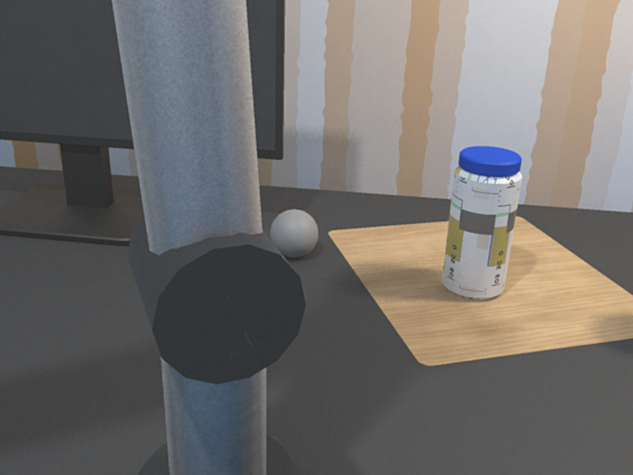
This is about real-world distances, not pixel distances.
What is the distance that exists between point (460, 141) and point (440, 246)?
1.264ft

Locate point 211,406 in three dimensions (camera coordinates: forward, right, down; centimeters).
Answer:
(37.4, -5.8, 9.3)

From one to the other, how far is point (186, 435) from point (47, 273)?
0.43m

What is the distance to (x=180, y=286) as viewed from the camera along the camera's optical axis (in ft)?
1.06

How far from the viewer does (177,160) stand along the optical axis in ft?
1.03

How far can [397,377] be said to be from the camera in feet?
1.94

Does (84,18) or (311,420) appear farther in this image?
(84,18)

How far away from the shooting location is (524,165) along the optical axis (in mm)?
1178

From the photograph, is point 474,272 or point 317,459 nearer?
point 317,459

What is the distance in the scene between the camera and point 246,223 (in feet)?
1.12

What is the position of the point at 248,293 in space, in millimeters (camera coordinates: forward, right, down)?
(338, -34, 28)

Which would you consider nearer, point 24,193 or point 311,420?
point 311,420

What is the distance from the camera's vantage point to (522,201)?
1.20m

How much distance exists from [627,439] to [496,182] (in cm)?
26.0

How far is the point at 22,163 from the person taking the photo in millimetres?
1304

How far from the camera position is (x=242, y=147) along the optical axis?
326 mm

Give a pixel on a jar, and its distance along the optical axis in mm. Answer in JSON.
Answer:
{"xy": [481, 222], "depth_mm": 682}

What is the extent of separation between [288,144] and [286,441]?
0.78 meters
